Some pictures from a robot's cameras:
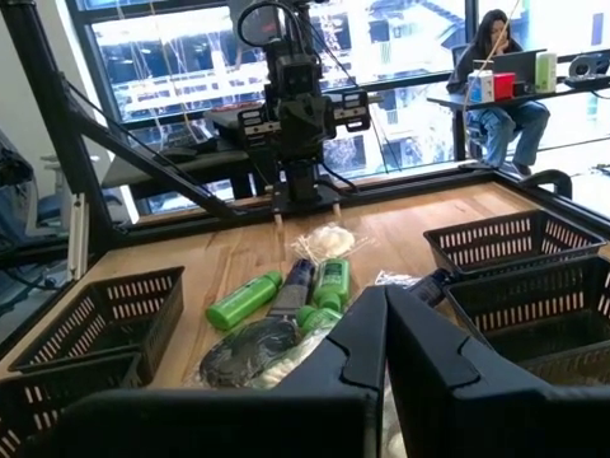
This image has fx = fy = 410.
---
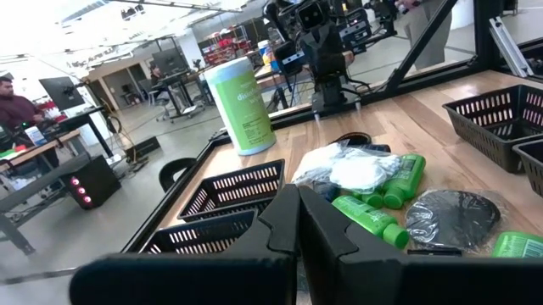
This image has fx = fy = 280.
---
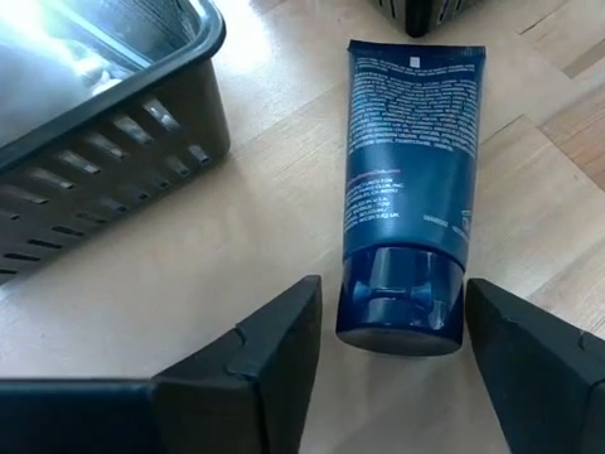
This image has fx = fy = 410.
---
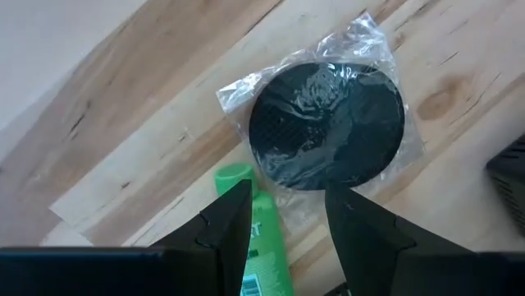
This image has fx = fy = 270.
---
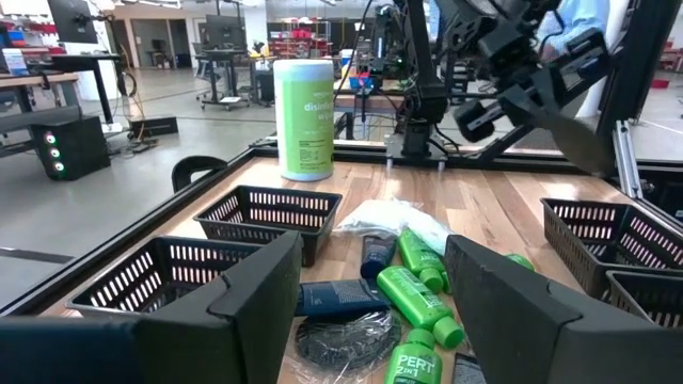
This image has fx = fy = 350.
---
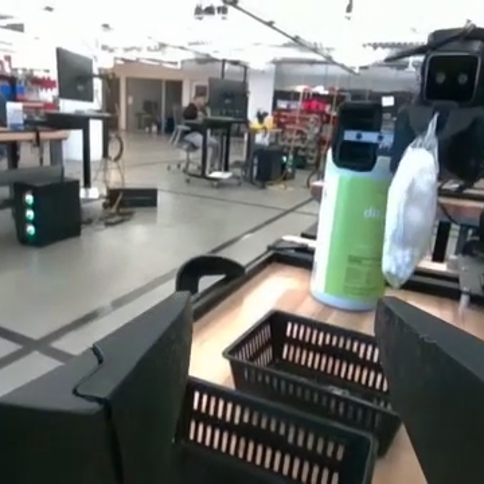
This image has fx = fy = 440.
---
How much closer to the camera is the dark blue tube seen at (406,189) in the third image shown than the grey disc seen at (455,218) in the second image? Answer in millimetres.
193 mm

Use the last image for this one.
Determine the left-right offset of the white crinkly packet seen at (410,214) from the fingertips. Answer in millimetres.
96 mm right

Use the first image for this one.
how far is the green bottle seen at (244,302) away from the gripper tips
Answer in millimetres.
374 mm

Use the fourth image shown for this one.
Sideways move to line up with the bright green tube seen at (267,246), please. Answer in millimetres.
9 mm left

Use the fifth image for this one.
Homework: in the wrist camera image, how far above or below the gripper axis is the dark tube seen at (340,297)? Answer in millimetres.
145 mm down

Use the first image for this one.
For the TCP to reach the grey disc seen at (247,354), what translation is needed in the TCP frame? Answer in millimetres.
107 mm left, 187 mm down, 222 mm forward

